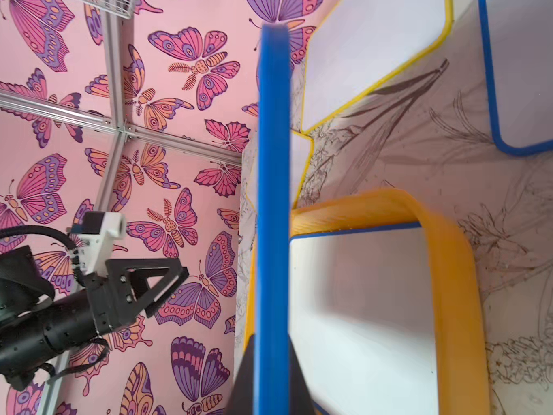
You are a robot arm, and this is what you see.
Prompt: What's the range from the camera to the surface at column 234, row 45? Reply in plain English.
Response: Somewhere near 593mm.

Prompt: Depth estimate for the surface at column 35, row 392, please. Reply in plain English.
Response: It's roughly 586mm from the lens.

Prompt: Compare the depth of the surface at column 407, row 314 and the surface at column 111, row 112. Which is farther? Reply in plain English.
Response: The surface at column 111, row 112 lies farther out.

Prompt: Compute the norm of the vector from the surface at column 5, row 358 to the surface at column 111, row 112. Reply in plain English.
Response: About 619mm.

Prompt: What's the z-distance of the surface at column 390, row 352 from the camera? Reply in plain English.
Response: It's 294mm away.

Prompt: Give me the range from the camera to the surface at column 5, row 358. Reply in plain English.
Response: 285mm.

